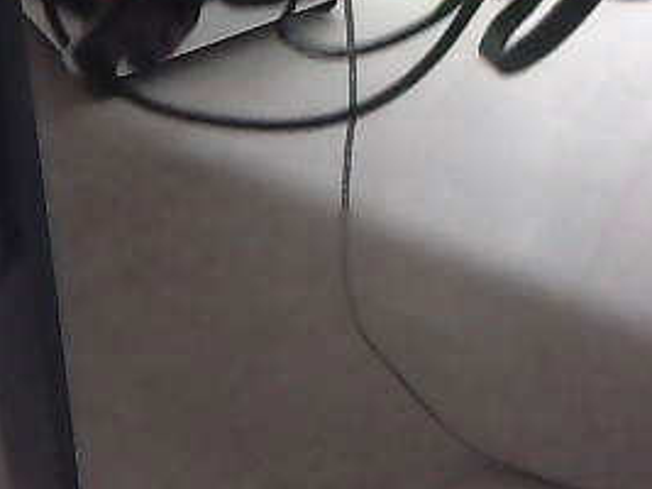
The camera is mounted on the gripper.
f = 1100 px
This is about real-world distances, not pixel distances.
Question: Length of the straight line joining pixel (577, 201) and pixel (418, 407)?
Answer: Roughly 17.6 in.

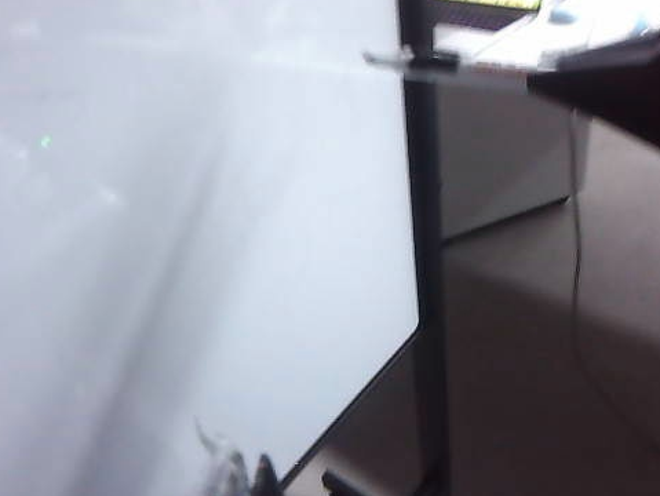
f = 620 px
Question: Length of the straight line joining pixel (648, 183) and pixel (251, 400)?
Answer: Roughly 74.5 in.

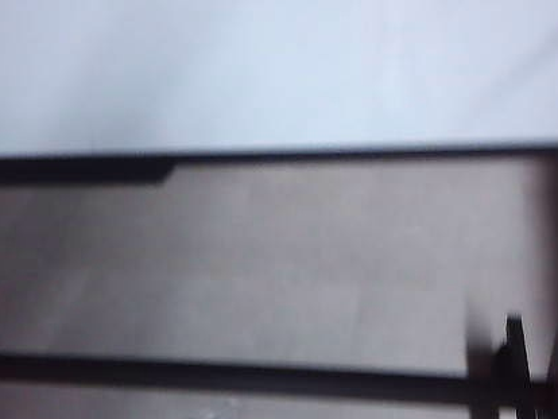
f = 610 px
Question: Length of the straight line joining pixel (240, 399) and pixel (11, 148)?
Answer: Roughly 28.1 in.

